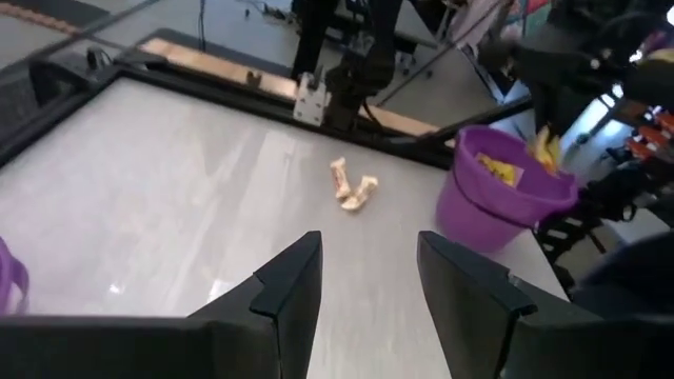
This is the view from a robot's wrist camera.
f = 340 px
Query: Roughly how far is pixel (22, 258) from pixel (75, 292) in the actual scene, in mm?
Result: Approximately 59 millimetres
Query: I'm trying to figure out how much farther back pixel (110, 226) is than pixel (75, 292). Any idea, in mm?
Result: Approximately 55 millimetres
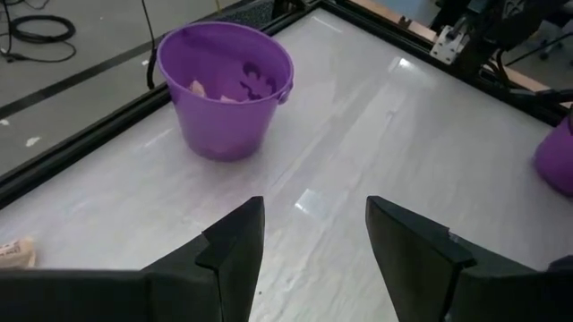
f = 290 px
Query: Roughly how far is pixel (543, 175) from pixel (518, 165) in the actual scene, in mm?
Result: Approximately 36 millimetres
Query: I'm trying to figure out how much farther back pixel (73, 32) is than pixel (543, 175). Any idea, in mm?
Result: Approximately 1268 millimetres
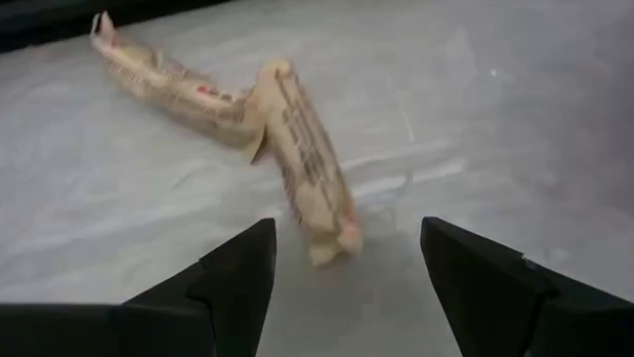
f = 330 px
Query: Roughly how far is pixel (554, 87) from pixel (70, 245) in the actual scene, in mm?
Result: Approximately 223 millimetres
